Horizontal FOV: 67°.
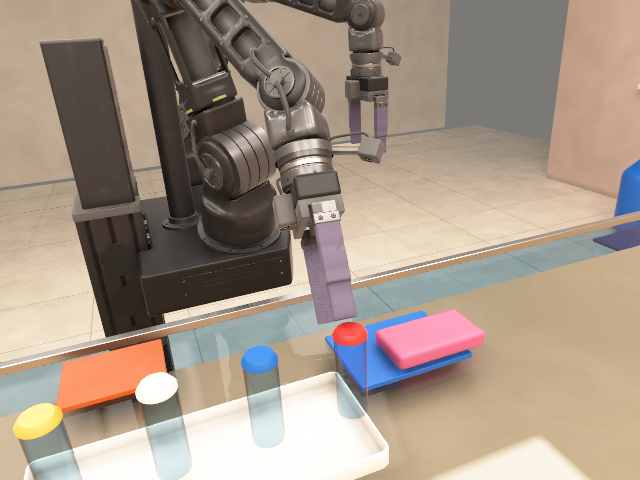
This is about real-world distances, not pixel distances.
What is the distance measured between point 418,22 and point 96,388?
610.4cm

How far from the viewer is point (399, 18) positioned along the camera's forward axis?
5729mm

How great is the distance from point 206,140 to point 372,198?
3162 mm

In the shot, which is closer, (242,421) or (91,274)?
(242,421)

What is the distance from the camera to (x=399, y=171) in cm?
457.9

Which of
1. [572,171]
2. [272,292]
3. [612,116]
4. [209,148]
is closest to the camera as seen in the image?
[209,148]

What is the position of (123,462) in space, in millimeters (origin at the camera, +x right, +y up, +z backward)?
(-193, -218, -477)

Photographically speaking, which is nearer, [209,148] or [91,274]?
[209,148]

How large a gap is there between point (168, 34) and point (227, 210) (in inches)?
11.16

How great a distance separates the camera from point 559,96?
3866 mm

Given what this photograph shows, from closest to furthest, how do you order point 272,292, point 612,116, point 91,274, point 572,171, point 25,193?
1. point 91,274
2. point 272,292
3. point 612,116
4. point 572,171
5. point 25,193

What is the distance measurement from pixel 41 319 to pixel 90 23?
339.3 cm

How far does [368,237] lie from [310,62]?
123.12 inches

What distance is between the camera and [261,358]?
1.418ft

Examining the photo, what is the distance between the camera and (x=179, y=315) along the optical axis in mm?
2381

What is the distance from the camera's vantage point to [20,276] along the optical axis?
2891 millimetres

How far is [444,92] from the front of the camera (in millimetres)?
6296

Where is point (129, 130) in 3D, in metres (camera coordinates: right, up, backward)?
(-1.986, 1.142, -5.070)

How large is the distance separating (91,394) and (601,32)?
3.99m

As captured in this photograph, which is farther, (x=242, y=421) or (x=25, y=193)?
(x=25, y=193)

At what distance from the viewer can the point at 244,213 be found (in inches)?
32.88

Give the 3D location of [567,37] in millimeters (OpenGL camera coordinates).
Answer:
(1881, 1539, -3696)

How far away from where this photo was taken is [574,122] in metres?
3.78
